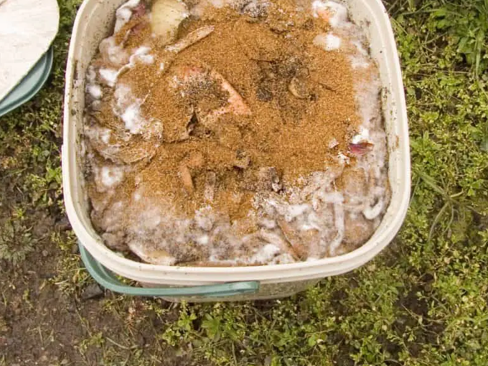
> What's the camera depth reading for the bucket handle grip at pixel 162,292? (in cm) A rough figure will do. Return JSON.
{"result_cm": 62}
